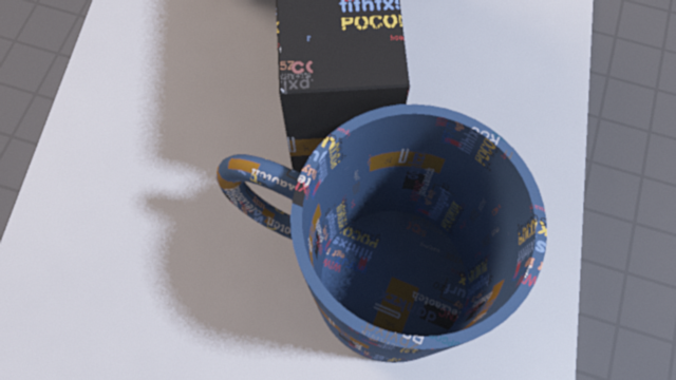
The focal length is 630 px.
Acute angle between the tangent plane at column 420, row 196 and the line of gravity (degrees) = 3
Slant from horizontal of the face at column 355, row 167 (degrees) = 87
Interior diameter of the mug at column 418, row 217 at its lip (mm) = 74
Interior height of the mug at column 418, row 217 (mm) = 92
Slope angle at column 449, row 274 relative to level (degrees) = 0
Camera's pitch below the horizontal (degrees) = 70
